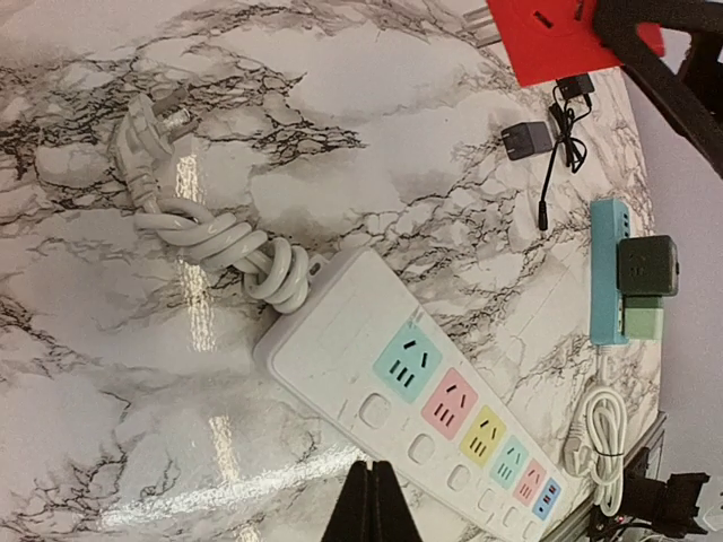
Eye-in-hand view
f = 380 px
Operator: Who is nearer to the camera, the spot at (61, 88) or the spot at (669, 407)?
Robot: That would be the spot at (61, 88).
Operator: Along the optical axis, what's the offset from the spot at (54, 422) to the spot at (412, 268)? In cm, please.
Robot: Roughly 10.8 cm farther from the camera.
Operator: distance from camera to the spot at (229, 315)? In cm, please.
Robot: About 17.9 cm from the camera.
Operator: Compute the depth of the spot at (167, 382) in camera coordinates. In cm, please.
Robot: It's about 16.1 cm away.
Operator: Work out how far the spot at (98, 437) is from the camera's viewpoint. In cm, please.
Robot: Close to 14.0 cm.
